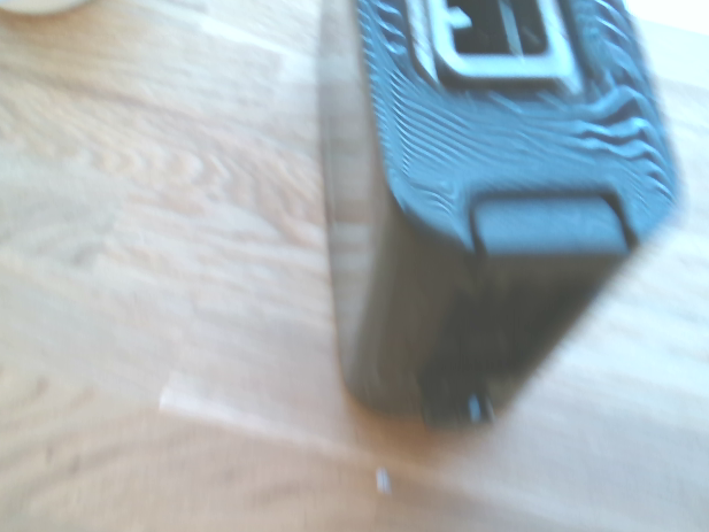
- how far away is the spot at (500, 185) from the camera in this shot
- 6.9 inches
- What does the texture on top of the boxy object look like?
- It has fine, wavy raised lines that look like ripples.
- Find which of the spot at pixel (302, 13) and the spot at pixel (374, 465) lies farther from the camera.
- the spot at pixel (302, 13)
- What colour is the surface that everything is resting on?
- It's a light, pale brown wood colour.
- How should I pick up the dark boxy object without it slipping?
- Grip it firmly on both of its long sides and lift it straight up.
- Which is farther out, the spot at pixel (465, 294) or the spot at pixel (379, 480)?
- the spot at pixel (379, 480)
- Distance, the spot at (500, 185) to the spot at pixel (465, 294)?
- 1.3 inches
